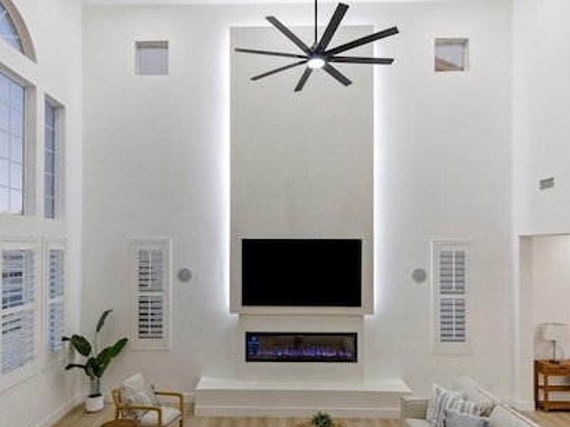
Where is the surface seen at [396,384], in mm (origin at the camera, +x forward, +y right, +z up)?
(6163, 1621, -2527)

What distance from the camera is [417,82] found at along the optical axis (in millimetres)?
6692

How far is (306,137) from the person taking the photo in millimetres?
6368

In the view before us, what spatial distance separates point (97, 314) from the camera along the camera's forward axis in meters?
6.23

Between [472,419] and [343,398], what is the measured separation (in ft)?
7.35

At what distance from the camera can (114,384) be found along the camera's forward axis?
6.16m

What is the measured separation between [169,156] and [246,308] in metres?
2.61

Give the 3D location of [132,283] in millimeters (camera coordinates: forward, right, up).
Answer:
(6282, -2353, -1089)

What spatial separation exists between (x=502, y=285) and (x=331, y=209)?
286 cm

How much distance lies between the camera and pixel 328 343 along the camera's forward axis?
247 inches

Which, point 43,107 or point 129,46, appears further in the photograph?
point 129,46

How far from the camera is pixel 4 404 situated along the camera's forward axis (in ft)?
13.9

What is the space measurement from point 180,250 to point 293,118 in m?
2.63

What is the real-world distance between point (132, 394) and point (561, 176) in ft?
19.2

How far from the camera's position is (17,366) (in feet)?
14.7

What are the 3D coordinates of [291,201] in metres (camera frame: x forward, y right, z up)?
(6.29, 0.08, 0.17)

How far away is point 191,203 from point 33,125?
2.33 meters

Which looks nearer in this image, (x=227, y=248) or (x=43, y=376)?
(x=43, y=376)

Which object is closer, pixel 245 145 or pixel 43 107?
pixel 43 107

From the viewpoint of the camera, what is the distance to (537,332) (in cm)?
641

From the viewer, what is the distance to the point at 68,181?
5971 millimetres
